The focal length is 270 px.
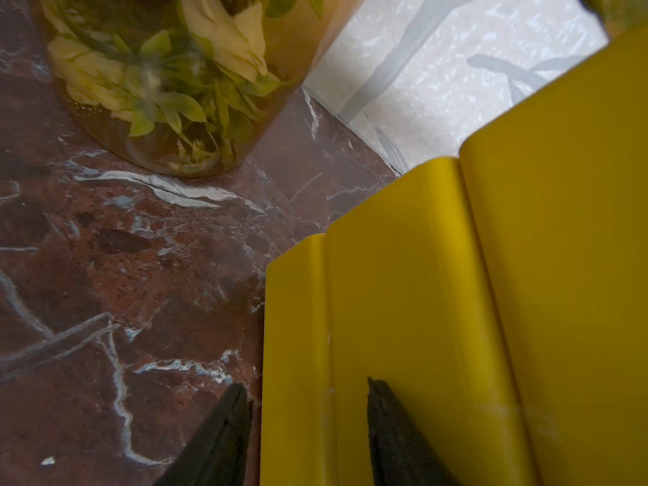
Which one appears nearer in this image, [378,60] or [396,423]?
[396,423]

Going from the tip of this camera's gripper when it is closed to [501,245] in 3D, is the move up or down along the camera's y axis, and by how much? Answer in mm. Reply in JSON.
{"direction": "up", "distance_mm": 49}

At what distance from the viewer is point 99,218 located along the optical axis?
0.506ft

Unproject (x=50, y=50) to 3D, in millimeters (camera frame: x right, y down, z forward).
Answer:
(-156, -103, 144)

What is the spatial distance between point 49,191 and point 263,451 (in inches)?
7.29

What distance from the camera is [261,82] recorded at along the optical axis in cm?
13.8

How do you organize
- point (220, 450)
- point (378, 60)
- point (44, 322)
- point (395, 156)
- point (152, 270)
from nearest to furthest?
point (220, 450) → point (44, 322) → point (152, 270) → point (378, 60) → point (395, 156)

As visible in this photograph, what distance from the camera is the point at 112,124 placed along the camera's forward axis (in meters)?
0.15

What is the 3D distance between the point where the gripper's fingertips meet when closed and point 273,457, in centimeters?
8.2

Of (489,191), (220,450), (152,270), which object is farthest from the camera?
(152,270)

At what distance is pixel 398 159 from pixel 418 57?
0.13 meters

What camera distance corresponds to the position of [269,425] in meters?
0.15

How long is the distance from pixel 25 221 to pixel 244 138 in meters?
0.14

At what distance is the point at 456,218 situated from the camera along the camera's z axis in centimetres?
9.1

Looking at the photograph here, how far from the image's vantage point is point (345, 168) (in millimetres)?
312

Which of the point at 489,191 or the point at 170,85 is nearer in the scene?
the point at 489,191

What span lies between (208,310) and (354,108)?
0.30m

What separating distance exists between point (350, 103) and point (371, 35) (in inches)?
2.93

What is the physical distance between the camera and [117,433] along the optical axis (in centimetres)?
13.2

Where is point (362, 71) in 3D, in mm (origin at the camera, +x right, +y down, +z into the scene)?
(44, -188, 322)

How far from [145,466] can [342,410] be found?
11.1 cm

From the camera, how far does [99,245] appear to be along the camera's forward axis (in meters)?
0.15

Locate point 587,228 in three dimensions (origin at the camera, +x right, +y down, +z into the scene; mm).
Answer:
(61, -3, 67)

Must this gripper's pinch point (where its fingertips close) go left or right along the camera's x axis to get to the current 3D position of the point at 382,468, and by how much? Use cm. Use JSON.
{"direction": "right", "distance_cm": 2.3}

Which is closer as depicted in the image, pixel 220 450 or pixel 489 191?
pixel 220 450

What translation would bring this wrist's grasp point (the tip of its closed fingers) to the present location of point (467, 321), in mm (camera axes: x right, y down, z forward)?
(46, -29, -16)

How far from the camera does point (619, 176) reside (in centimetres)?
6.5
